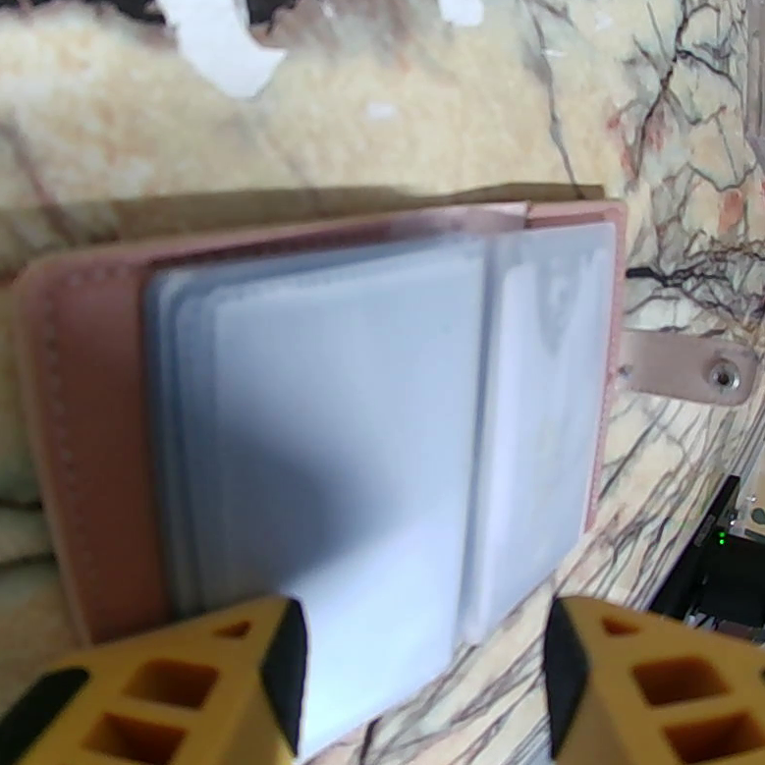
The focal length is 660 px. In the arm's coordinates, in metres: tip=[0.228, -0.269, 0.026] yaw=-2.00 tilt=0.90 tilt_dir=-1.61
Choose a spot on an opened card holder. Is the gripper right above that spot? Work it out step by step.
Opened card holder: pixel (72, 426)
Where the gripper would land: (337, 575)
Error right in the image ~ -0.038 m
Error up in the image ~ 0.035 m
Image right, in the arm's axes = (cos(yaw), sin(yaw)) = (cos(-2.00), sin(-2.00)) = (-0.416, -0.909)
Image up, in the arm's axes = (-sin(yaw), cos(yaw)) = (0.909, -0.416)
Move = error right * image right + error up * image up = -0.038 * (-0.416, -0.909) + 0.035 * (0.909, -0.416) = (0.048, 0.020) m
Target = tip + move = (0.228, -0.269) + (0.048, 0.020) = (0.276, -0.249) m
Length of the move = sqrt(0.048**2 + 0.020**2) = 0.052 m
Lined up (within 0.02 m)? 0.052 >= 0.02, so no
